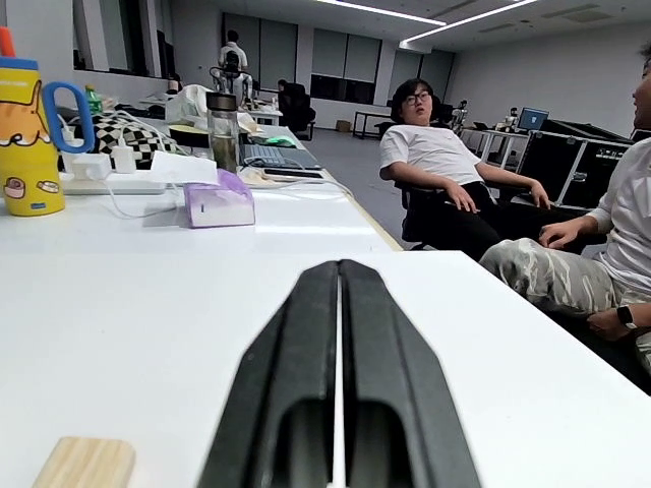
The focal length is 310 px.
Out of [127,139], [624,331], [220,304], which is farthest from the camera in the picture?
[624,331]

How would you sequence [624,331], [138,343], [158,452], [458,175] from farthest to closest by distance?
[458,175] > [624,331] > [138,343] > [158,452]

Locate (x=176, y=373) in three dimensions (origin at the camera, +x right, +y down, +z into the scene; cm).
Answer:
(-11.2, 8.3, 22.2)

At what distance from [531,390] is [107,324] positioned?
13.74 inches

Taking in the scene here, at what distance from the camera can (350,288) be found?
3.01 inches

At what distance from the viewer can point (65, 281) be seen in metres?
0.308

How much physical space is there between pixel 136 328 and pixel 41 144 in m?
0.360

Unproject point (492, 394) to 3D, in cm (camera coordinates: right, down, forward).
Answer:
(12.3, 10.5, 23.7)

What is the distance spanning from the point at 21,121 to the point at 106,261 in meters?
0.240

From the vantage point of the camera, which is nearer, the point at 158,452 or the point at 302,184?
the point at 158,452

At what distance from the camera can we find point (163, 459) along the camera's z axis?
0.559 feet

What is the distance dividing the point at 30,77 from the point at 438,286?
58.5 cm

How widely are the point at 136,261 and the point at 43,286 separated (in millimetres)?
83

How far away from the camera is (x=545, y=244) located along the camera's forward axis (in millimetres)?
1000

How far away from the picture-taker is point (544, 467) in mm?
189

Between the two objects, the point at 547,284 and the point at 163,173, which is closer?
the point at 163,173

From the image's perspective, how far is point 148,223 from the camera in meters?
0.468

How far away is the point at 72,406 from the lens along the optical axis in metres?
0.191

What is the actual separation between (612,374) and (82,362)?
1.411ft

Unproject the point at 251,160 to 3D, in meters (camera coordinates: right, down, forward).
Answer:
(-0.241, -0.294, 0.929)

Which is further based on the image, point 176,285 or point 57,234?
point 57,234

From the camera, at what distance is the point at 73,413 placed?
18.7cm

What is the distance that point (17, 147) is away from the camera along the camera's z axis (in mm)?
402
